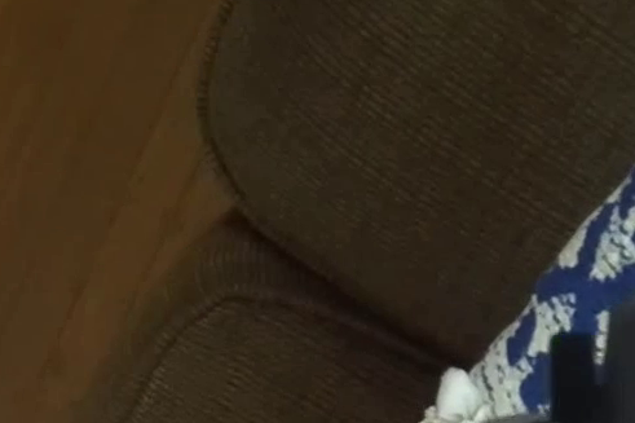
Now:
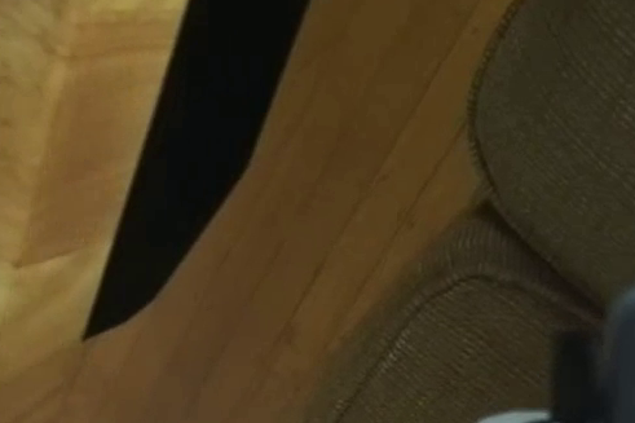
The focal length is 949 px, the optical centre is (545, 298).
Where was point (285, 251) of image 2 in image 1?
[36, 272]
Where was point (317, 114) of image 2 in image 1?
[51, 115]
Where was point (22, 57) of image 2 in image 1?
out of view
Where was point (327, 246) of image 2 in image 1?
[86, 261]
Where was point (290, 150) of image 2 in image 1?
[25, 159]
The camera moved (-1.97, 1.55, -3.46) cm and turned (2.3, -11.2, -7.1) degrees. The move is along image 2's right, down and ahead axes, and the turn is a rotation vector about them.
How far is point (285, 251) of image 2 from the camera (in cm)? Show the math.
In image 1: (36, 272)
Lens distortion: small
With the camera's turn undone = (36, 272) rotated by (-2.3, 11.2, 7.1) degrees = (259, 264)
Shift in x = 259 − 285 = -26 px
Pixels from centre = 259 − 545 = -286 px
Depth = (focal length × move right − pixels from centre × move ahead) / shift = (949 × (-1.97) − (-286) × (-3.46)) / (-26) = (-1869.53 − 989.56) / (-26) = -2859.09 / (-26) = 110.0 cm
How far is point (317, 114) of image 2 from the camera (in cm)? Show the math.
In image 1: (51, 115)
Lens distortion: small
With the camera's turn undone = (51, 115) rotated by (-2.3, 11.2, 7.1) degrees = (291, 122)
Shift in x = 291 − 317 = -26 px
Pixels from centre = 291 − 545 = -254 px
Depth = (focal length × move right − pixels from centre × move ahead) / shift = (949 × (-1.97) − (-254) × (-3.46)) / (-26) = (-1869.53 − 878.84) / (-26) = -2748.37 / (-26) = 105.7 cm
